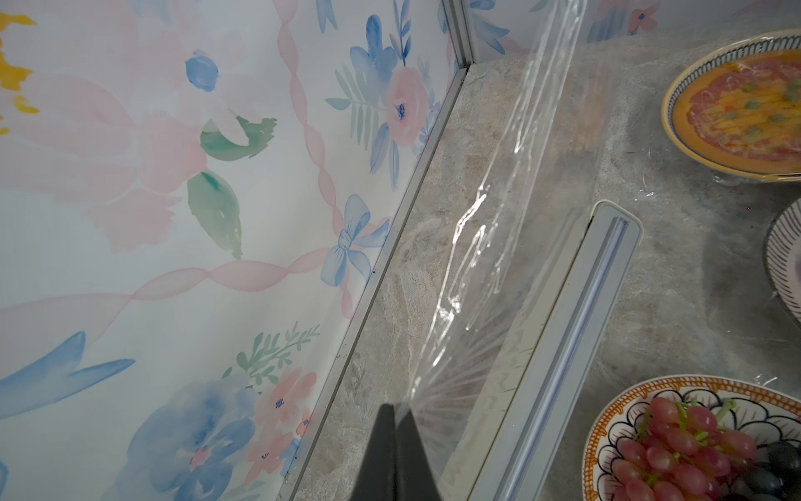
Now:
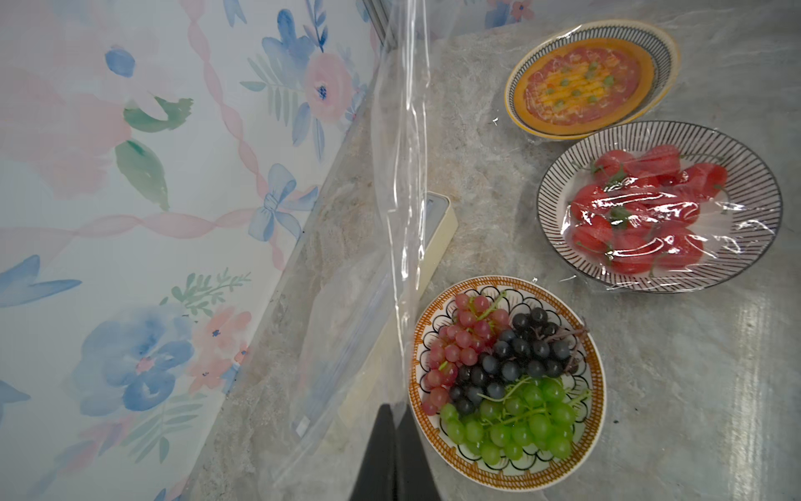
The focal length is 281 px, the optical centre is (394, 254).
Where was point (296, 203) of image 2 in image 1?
[369, 238]
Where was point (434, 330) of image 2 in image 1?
[611, 442]
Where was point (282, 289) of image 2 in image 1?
[355, 345]
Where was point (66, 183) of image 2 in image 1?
[126, 231]
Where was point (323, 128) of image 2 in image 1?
[398, 152]
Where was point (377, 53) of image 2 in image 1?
[451, 68]
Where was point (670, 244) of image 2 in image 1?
out of view
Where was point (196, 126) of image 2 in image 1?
[277, 152]
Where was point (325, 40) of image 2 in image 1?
[408, 52]
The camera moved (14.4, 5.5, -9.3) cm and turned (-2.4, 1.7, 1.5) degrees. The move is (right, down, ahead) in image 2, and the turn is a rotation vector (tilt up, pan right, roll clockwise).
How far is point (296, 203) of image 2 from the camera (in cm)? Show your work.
In image 1: (369, 238)
Lens distortion: small
Corrected for the turn = (369, 238) rotated by (2.4, -1.7, -1.5) degrees = (360, 227)
Parallax in x = 360 - 296 = 64 px
Pixels from centre = 360 - 394 = -34 px
Depth = (focal length × move right - pixels from centre × move ahead) / parallax = (281 × 14.4 - (-34) × (-9.3)) / 64 = (4046.4 - 316.2) / 64 = 3730.2 / 64 = 58.3 cm
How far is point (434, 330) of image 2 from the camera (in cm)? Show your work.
In image 1: (611, 442)
Lens distortion: small, but non-square pixels can throw off triangulation
Depth ≈ 36.2 cm
